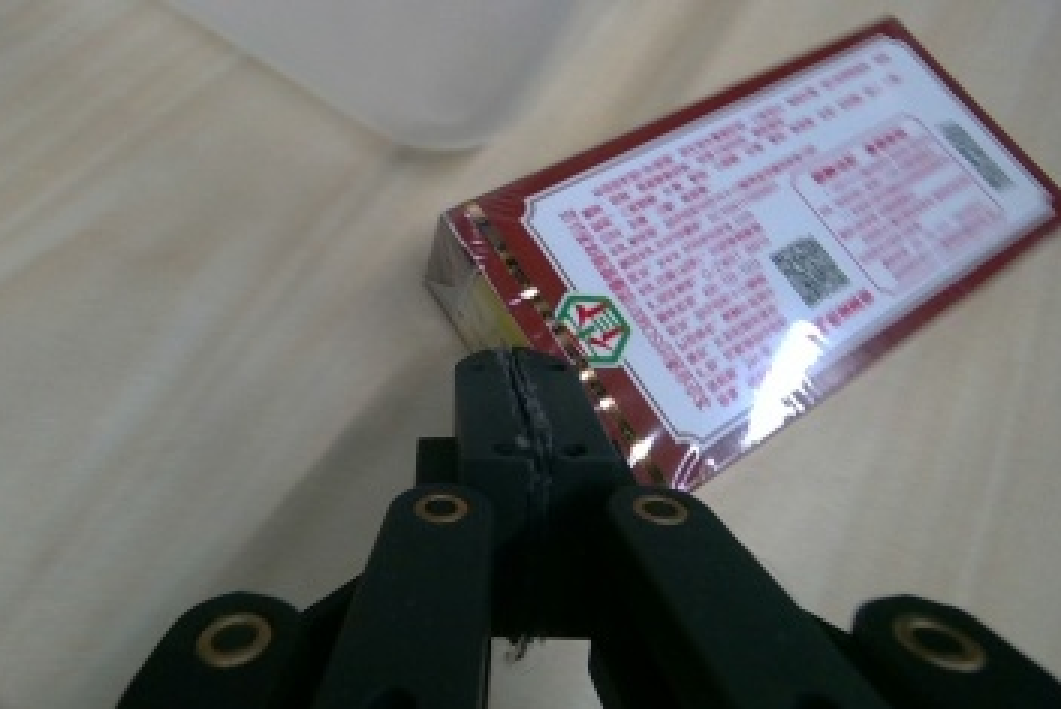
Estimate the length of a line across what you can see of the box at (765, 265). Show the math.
Physical span ≈ 6.6 cm
Opposite edges: (664, 118), (844, 381)
Apparent span = √((844 - 664)² + (381 - 118)²) = 319 px
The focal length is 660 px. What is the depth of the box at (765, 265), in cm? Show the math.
Depth = focal length · physical span / apparent span = 660 · 6.6 / 319 = 13.7 cm
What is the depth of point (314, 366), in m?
0.12
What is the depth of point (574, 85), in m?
0.15
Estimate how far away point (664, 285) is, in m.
0.12
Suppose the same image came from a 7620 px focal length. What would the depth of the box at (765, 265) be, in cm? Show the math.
Depth = focal length · physical span / apparent span = 7620 · 6.6 / 319 = 157.7 cm
